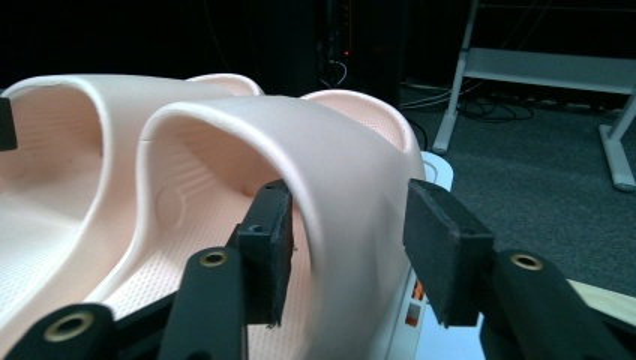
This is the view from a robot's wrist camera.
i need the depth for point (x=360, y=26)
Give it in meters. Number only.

1.665

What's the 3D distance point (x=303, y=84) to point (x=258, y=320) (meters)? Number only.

1.450

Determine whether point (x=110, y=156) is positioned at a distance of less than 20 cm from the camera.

yes

